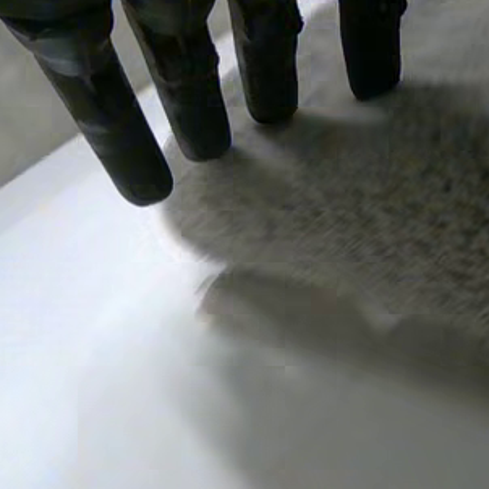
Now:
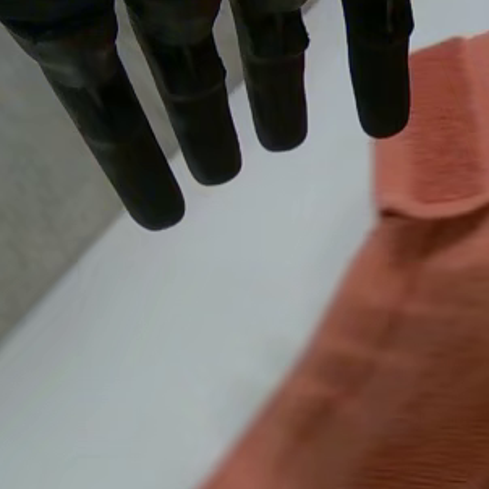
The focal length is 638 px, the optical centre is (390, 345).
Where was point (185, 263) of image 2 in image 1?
out of view
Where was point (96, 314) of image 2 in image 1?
out of view
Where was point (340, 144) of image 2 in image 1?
[112, 224]
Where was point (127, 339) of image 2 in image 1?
out of view
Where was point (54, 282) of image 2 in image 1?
out of view
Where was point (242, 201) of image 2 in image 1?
[9, 260]
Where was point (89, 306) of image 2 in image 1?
out of view
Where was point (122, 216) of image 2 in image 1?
out of view
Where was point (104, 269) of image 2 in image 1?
out of view
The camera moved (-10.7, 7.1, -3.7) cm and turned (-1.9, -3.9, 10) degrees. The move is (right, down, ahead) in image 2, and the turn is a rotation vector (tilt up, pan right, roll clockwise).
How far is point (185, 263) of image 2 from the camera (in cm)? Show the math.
In image 1: out of view, so can't triangulate
Depth ≈ 41.2 cm
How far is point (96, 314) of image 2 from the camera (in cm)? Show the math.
In image 1: out of view, so can't triangulate
Depth ≈ 45.1 cm
